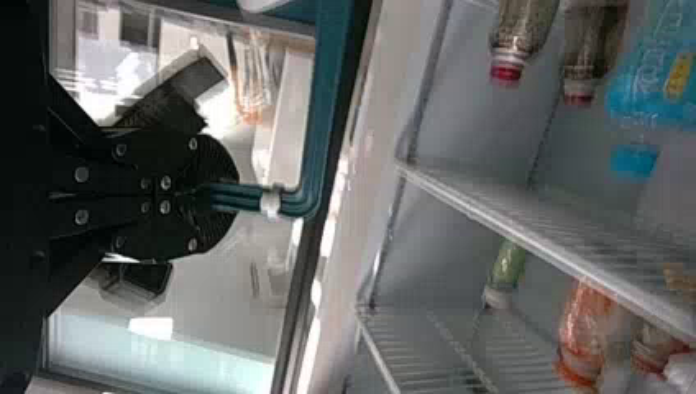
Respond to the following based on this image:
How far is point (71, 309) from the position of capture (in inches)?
52.69

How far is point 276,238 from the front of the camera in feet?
3.717

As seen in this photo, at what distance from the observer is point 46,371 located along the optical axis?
54.53 inches

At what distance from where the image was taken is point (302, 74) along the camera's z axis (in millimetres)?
1022

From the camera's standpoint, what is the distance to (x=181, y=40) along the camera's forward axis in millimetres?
1052

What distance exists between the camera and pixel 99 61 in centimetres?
109.6

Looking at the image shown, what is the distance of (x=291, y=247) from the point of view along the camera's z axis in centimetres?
112.4

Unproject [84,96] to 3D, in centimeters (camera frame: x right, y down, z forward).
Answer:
(-83.4, -31.5, 111.6)

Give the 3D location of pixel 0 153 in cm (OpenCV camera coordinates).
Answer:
(-8.1, -1.0, 8.2)

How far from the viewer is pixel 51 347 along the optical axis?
139.4cm

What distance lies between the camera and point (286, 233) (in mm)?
1121
